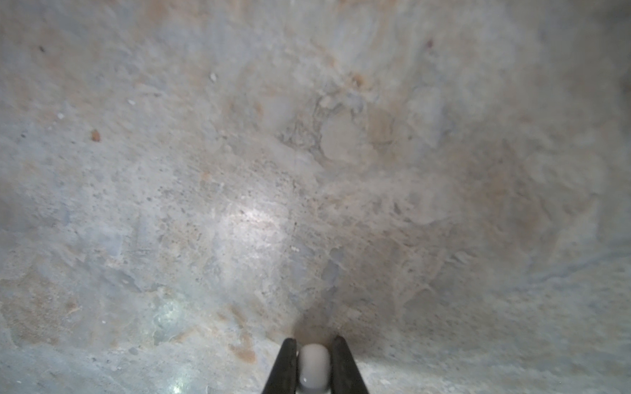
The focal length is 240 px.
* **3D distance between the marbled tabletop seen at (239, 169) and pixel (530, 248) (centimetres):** 9.1
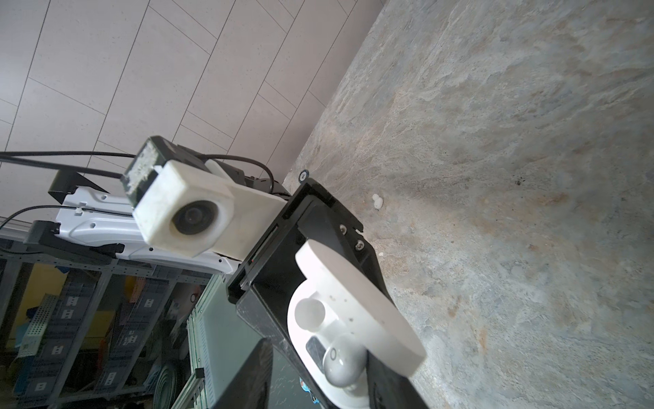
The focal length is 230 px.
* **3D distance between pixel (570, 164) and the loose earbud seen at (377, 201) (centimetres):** 25.3
